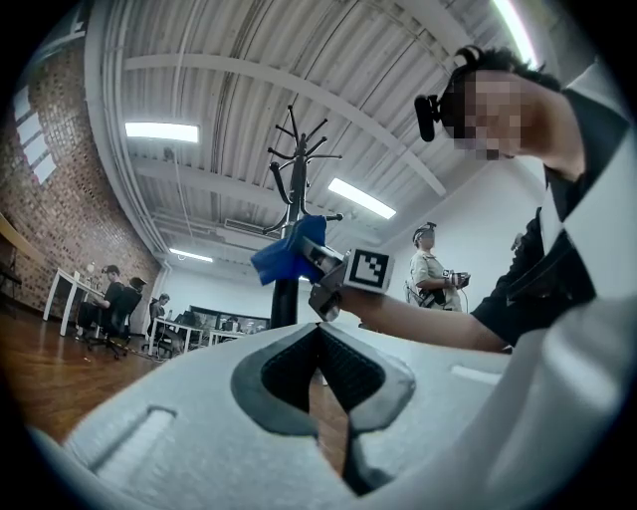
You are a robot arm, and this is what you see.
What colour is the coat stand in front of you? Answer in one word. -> Black
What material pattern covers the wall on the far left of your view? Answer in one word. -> Brick
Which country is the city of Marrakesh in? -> Morocco
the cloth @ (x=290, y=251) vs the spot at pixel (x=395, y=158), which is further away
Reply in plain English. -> In terms of distance to the camera, between the cloth @ (x=290, y=251) and the spot at pixel (x=395, y=158) the larger belongs to the spot at pixel (x=395, y=158).
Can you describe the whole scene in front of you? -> You are in a large indoor workspace with a high white ceiling and a wooden floor. Close by, a person wearing a head-mounted device reaches out with a handheld gripper near a dark coat stand. Other people are in the background, some of them sitting by tables.
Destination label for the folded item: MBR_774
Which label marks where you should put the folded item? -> MBR_774
